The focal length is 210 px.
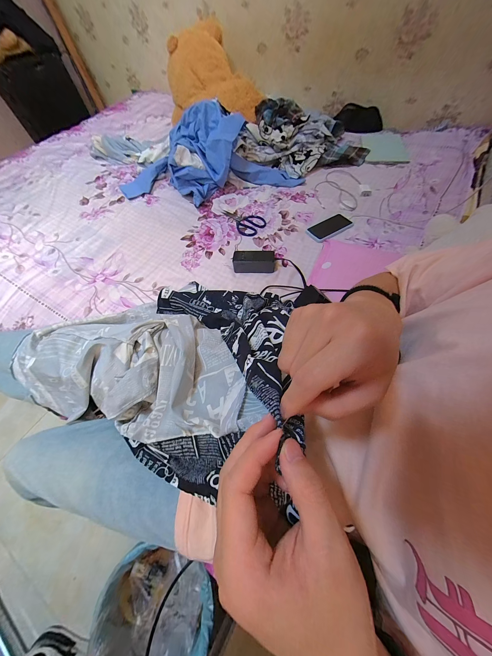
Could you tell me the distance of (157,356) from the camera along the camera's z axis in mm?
407

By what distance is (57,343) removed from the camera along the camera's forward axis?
44.0 cm

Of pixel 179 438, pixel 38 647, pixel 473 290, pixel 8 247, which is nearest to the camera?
pixel 473 290

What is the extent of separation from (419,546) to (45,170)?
67.30 inches

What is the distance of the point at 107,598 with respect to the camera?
0.472 m

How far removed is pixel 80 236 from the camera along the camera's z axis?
0.807 metres

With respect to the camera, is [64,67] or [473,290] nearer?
[473,290]

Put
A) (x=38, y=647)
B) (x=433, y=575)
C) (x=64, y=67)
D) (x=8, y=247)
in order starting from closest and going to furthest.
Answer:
(x=433, y=575), (x=38, y=647), (x=8, y=247), (x=64, y=67)

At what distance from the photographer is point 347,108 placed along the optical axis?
3.756 ft

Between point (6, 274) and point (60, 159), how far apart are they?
2.605 feet

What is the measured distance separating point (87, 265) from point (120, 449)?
0.643m

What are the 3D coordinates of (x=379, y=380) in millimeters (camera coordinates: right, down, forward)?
(94, 37, 152)

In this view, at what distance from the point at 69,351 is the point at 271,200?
33.28 inches

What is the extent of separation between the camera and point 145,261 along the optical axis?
73.6 centimetres

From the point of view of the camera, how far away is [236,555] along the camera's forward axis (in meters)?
0.108

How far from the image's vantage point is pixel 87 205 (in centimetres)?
91.5

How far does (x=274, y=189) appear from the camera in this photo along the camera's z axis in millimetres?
910

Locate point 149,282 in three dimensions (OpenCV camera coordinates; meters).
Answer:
(-0.309, -0.144, 0.685)

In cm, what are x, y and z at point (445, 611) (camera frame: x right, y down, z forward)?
(13.4, 19.0, 14.4)

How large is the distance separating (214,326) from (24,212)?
1.023 meters

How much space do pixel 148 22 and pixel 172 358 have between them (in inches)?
76.85

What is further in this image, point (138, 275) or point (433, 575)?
point (138, 275)

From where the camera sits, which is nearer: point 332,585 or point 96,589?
point 332,585
